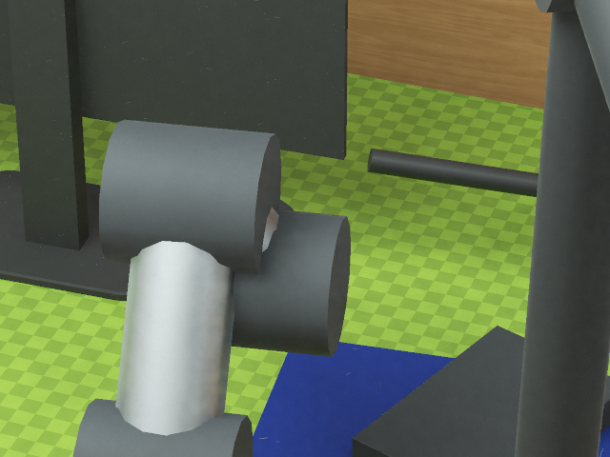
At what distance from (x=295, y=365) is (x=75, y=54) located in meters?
0.345

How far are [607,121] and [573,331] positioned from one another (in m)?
0.158

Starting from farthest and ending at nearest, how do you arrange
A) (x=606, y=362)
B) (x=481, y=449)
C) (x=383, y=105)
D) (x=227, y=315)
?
1. (x=383, y=105)
2. (x=481, y=449)
3. (x=227, y=315)
4. (x=606, y=362)

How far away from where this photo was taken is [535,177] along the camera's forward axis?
2.263m

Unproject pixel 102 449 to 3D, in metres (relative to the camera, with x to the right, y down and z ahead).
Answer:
(-0.143, 0.156, 1.763)

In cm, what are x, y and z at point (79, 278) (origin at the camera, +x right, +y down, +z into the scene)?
(-20.9, 4.6, 231.7)

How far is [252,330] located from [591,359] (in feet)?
1.116

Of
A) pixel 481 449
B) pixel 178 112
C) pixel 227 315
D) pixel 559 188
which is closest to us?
pixel 559 188

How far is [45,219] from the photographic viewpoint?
7.703ft

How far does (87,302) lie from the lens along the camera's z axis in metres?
2.303

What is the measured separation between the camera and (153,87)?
7.419 feet

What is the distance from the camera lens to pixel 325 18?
85.31 inches

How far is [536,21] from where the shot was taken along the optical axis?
2.540m

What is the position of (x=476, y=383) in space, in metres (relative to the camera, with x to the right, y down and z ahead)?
(0.147, 0.133, 2.147)

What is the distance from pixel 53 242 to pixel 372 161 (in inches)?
12.91

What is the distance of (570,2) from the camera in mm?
1370

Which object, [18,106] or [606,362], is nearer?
[606,362]

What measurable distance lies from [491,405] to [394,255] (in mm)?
284

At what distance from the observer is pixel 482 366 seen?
7.112 feet

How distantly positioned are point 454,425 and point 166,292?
0.417m

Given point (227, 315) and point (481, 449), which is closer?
point (227, 315)

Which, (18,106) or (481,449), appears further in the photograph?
(18,106)

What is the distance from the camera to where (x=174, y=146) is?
177.0 cm
